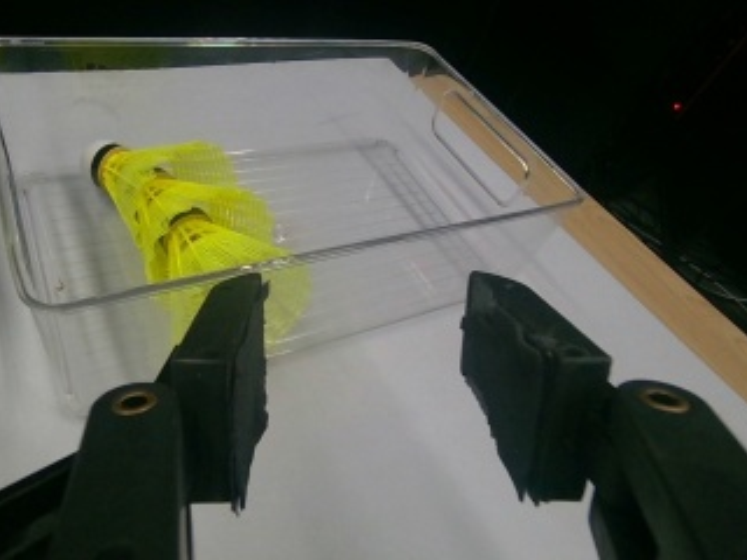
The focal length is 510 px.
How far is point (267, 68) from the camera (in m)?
0.300
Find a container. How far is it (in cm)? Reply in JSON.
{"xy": [416, 194], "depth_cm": 35.8}
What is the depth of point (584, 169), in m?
1.427
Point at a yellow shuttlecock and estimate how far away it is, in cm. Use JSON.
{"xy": [197, 218], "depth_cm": 21.8}
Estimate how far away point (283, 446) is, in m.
0.218
